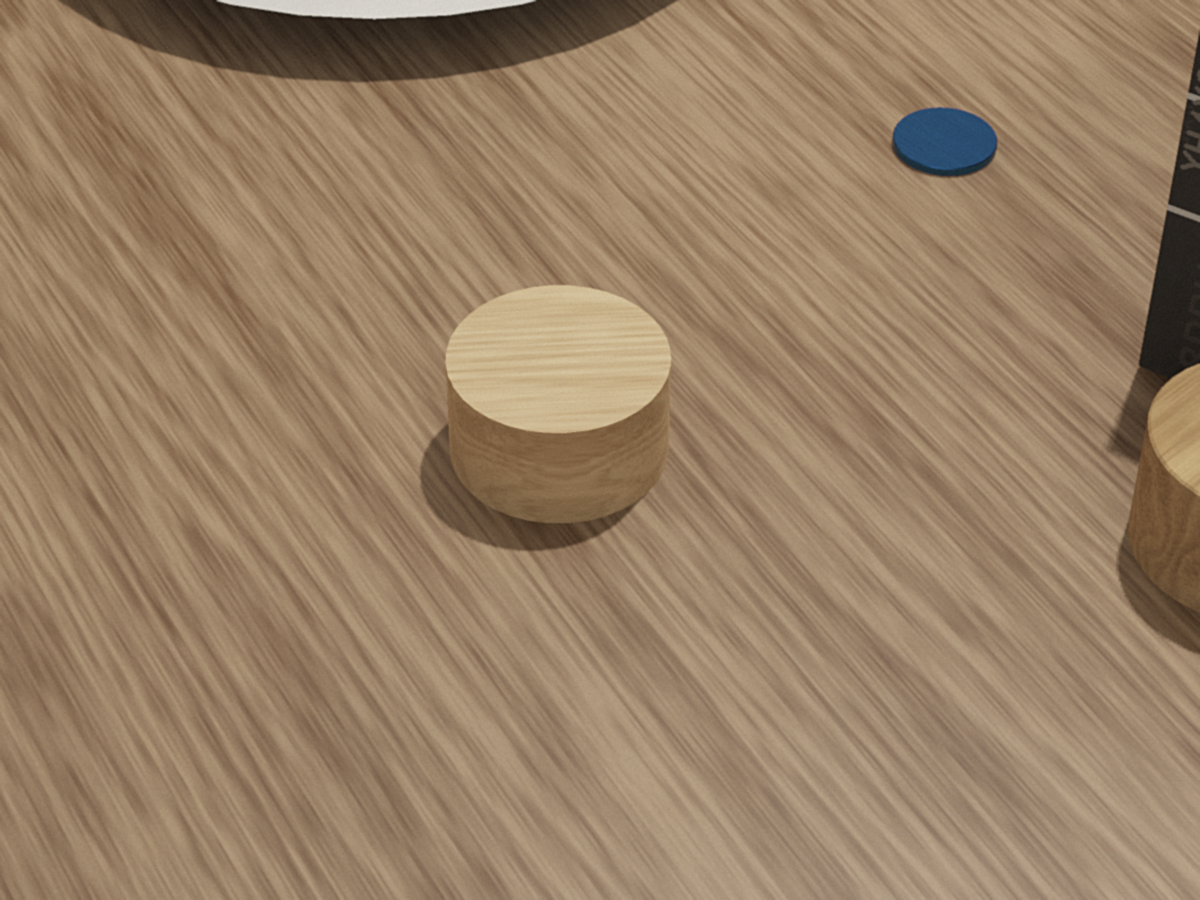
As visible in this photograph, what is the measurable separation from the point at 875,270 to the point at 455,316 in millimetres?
81

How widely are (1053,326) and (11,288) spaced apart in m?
0.196

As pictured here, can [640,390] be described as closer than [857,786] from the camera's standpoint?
No

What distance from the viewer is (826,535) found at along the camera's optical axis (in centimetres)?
46.3

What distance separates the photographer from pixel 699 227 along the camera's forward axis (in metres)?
0.525

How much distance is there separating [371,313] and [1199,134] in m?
0.155

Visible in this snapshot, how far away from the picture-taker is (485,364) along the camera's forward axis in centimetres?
46.3

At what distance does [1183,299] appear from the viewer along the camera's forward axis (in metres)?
0.479

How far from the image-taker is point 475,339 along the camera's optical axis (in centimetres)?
46.8

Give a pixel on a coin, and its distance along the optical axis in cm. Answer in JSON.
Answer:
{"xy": [944, 141], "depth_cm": 54.2}

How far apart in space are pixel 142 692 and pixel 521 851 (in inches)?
2.75

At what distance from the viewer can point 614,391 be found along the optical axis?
458 millimetres

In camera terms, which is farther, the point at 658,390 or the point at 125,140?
the point at 125,140

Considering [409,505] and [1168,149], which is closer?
[409,505]

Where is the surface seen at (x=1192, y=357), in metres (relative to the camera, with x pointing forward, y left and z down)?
(0.486, -0.107, -0.017)

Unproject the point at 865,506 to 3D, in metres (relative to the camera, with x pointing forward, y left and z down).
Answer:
(0.468, -0.046, 0.010)

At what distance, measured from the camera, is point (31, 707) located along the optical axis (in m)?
0.433

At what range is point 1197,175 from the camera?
462 millimetres
